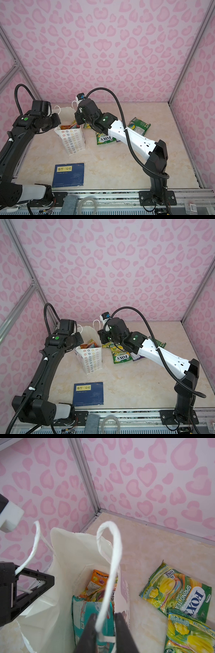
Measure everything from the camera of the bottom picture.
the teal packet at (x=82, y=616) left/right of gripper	left
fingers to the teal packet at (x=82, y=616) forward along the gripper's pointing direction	4.5in
